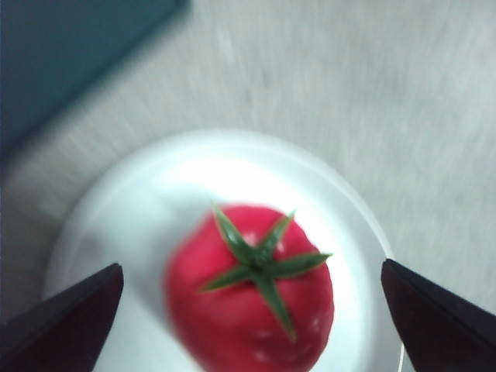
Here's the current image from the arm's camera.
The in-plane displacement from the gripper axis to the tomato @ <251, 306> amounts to 0.2 centimeters left and 2.7 centimeters down.
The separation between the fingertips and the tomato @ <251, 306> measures 3.1 centimeters.
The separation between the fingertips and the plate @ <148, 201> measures 11.0 centimeters.
